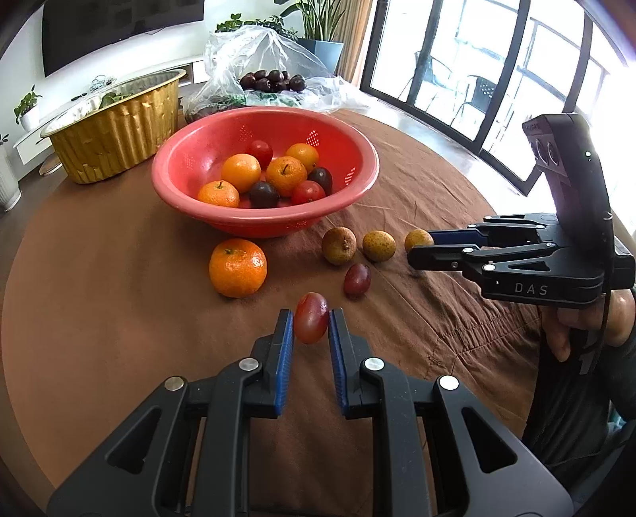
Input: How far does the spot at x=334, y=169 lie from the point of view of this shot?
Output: 0.238 meters.
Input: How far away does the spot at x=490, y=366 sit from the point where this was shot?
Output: 0.145 meters.
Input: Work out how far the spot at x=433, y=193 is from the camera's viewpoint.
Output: 0.282 meters.
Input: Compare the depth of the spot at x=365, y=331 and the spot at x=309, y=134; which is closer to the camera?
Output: The spot at x=365, y=331.
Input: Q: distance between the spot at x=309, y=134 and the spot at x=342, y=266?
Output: 0.159 meters.
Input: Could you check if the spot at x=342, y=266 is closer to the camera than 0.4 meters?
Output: Yes.
